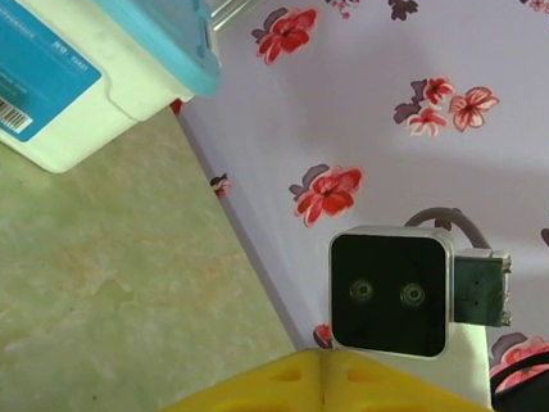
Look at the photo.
For this image, is the camera closer to the point at column 498, row 295 or not, when compared with the point at column 416, row 143? Answer yes or no.
yes
Measure the point at column 381, row 351 to the point at column 498, row 295, straight line.
4.3 cm
Depth order question: does the point at column 485, row 227 come after the point at column 314, row 39 going away from the camera? Answer yes or no.
no
Measure how far the point at column 485, row 227 and the point at column 314, row 39 are from each other.
39.4 cm
